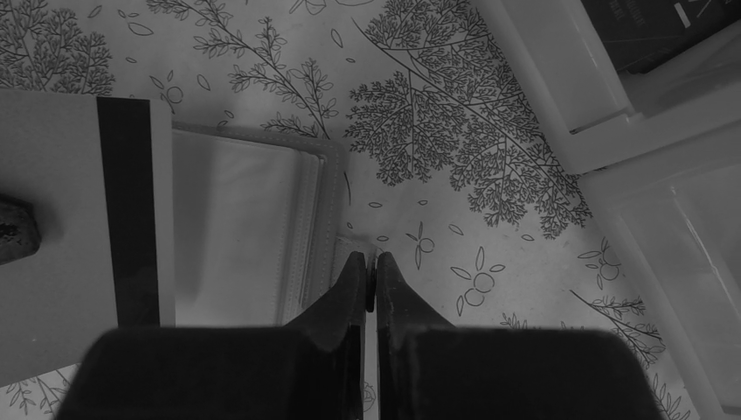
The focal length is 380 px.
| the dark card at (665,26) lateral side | right |
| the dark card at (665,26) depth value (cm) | 15.8 |
